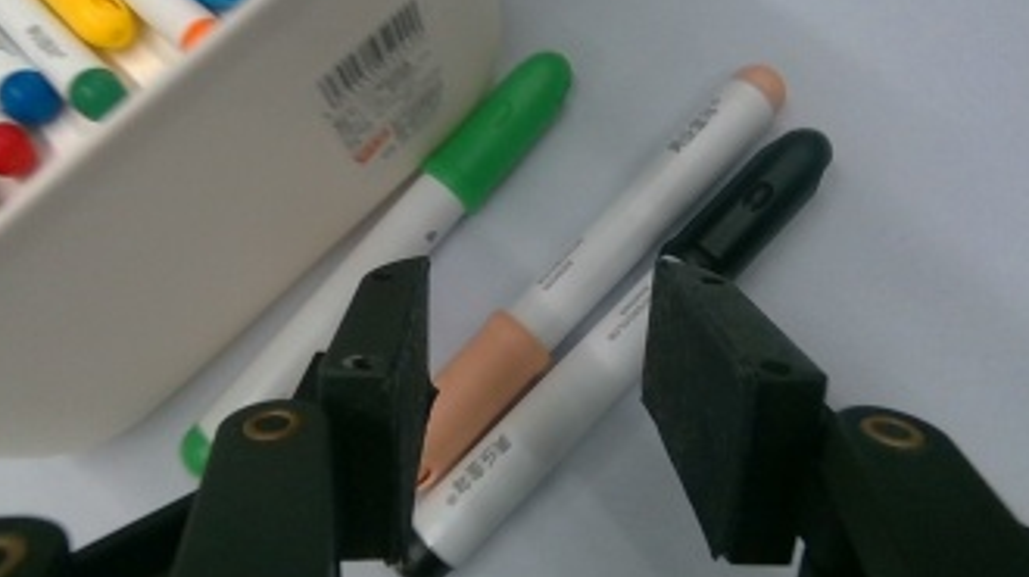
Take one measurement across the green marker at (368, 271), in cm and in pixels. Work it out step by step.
Actual span ~ 13.4 cm
Edge pixels: (185, 463), (566, 64)
Span in the image = sqrt((566 - 185)**2 + (463 - 64)**2) = 552 px
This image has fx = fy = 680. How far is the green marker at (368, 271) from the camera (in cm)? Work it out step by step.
Depth = focal length * actual span / span in the image = 680 * 13.4 / 552 = 16.5 cm
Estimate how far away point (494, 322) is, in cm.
15.3
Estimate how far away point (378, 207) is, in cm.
17.4
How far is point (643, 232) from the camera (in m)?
0.157
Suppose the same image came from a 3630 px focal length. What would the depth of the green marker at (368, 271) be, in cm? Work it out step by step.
Depth = focal length * actual span / span in the image = 3630 * 13.4 / 552 = 88.1 cm
